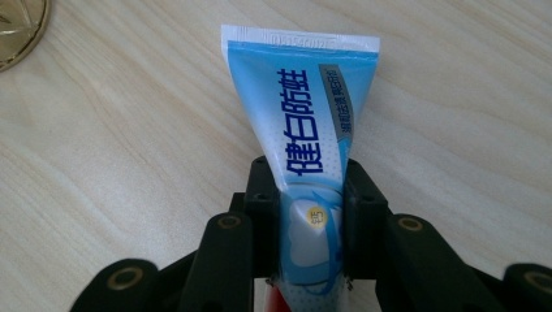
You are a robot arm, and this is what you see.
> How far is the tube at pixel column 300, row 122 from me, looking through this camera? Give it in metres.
Looks like 0.085 metres.
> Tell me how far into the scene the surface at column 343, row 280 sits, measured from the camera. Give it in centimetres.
I'd estimate 7.4 centimetres.
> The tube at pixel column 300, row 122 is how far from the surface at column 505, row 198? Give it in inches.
Straight line: 3.8 inches.
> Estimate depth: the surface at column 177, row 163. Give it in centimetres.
Depth: 12.7 centimetres.
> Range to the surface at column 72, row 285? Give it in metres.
Close to 0.122 metres.
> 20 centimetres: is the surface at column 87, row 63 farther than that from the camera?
No
